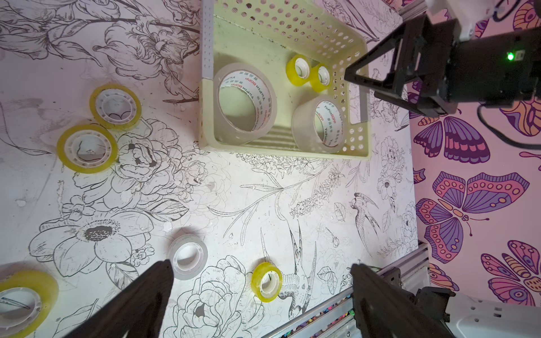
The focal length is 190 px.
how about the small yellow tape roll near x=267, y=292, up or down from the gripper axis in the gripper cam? Down
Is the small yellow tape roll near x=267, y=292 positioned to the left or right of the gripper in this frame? Right
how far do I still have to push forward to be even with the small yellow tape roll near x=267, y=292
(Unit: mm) ~116 mm
